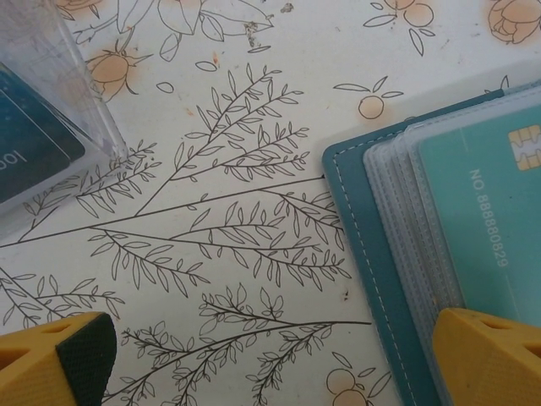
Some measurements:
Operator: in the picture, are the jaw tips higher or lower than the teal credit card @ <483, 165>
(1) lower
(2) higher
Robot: 1
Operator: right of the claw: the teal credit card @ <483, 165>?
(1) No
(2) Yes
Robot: 2
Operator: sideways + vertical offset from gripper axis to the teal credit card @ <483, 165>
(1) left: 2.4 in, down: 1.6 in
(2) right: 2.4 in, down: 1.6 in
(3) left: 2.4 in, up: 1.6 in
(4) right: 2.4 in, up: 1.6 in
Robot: 4
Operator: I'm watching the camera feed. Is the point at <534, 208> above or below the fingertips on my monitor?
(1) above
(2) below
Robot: 1
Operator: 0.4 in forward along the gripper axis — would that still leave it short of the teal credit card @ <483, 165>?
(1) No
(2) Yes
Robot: 2
